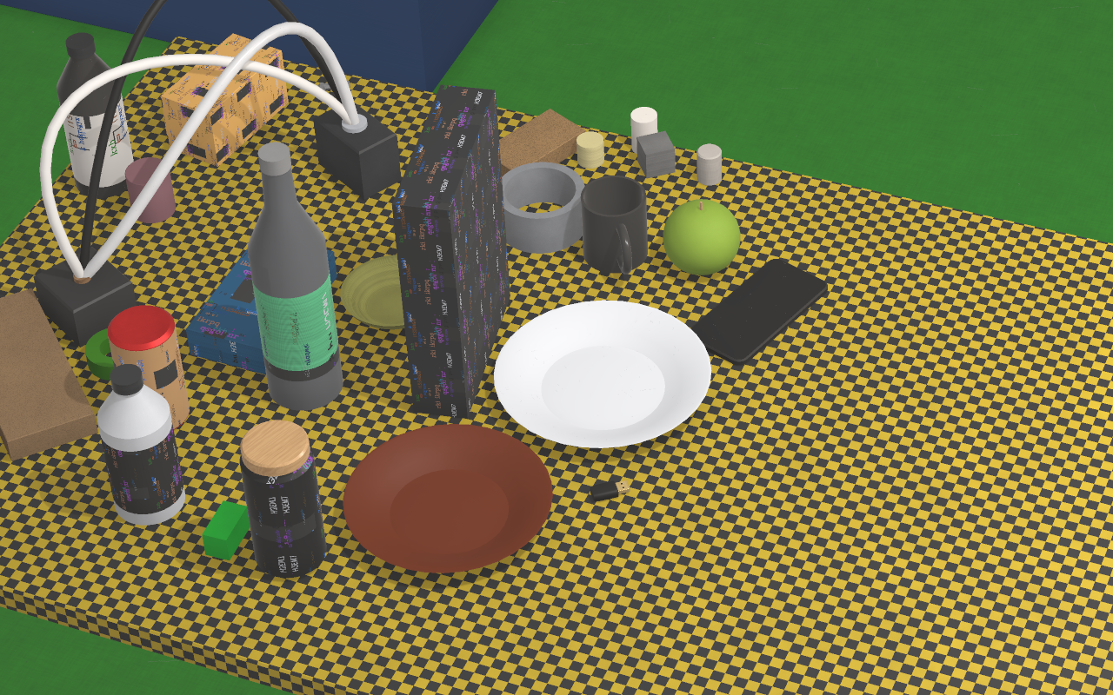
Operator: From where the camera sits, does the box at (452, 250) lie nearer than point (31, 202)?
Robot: yes
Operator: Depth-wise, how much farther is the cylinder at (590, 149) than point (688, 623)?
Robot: 0.48 m
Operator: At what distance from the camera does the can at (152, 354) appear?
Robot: 2.85 m
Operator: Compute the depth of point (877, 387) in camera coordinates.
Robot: 2.94 m
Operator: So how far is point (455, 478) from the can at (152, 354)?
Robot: 0.32 m
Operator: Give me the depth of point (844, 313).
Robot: 3.02 m
